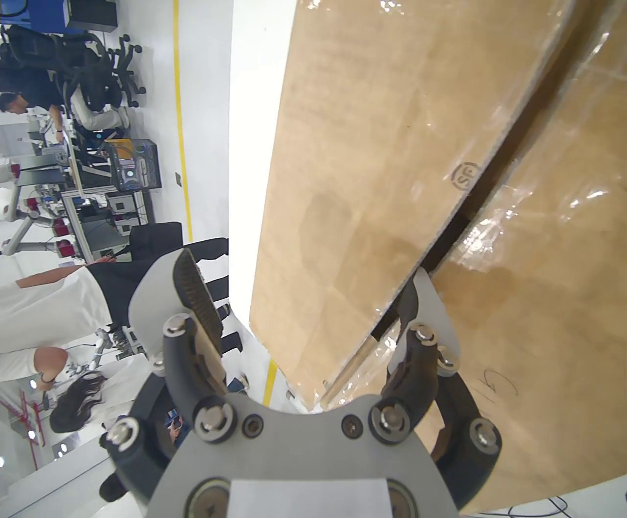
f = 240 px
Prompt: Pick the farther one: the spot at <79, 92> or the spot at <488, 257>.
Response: The spot at <79, 92>

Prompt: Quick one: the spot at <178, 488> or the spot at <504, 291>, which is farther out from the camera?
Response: The spot at <504, 291>

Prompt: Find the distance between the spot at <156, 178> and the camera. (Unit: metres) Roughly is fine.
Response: 2.37 meters

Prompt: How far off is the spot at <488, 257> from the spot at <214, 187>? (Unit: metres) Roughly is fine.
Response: 1.91 meters

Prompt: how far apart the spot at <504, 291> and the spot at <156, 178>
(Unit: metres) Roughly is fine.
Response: 2.92 meters

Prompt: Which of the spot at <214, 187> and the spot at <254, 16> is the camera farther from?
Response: The spot at <214, 187>

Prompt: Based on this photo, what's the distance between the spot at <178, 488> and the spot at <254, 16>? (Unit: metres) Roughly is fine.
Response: 0.49 meters

